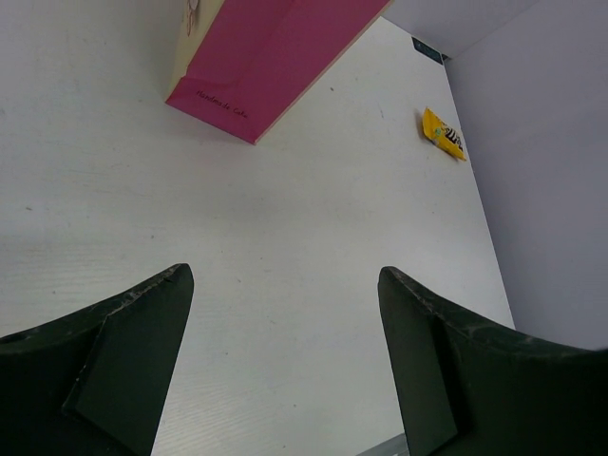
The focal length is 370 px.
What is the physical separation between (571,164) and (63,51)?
807mm

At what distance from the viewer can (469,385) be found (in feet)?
0.23

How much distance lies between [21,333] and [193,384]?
10.56 inches

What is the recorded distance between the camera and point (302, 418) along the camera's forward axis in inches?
14.93

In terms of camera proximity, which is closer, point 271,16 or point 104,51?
point 271,16

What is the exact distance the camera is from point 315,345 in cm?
41.3

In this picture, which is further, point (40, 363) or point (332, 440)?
point (332, 440)

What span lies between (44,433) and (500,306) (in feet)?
2.51

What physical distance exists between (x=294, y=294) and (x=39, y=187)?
0.848 ft

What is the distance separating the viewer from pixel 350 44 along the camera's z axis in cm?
29.4

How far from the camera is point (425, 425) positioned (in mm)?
94

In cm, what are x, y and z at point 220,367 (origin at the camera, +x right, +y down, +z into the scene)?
(-7.0, 12.5, 34.2)

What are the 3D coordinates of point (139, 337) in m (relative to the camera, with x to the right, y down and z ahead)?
(-0.043, 0.029, 0.102)

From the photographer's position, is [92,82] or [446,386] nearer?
[446,386]

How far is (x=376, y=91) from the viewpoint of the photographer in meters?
0.63

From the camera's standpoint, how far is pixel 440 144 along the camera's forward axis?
70.0cm

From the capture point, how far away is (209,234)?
1.219ft
